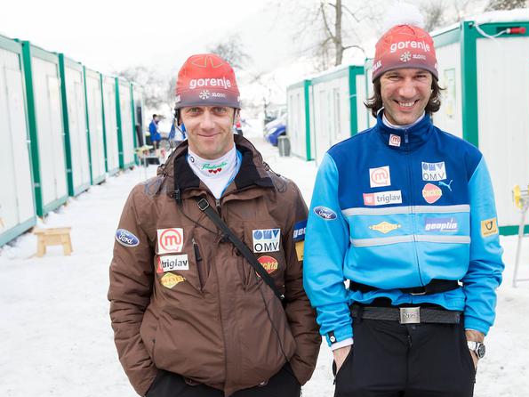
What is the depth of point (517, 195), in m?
6.531
